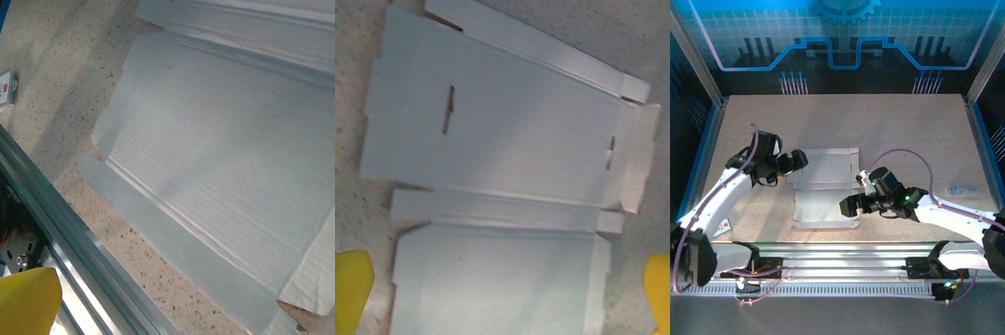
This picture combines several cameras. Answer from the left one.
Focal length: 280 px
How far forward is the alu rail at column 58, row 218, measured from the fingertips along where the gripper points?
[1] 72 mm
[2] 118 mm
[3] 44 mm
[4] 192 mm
4
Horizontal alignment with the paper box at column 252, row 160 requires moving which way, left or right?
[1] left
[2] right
2
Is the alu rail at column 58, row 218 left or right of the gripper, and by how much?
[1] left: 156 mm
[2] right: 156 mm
1
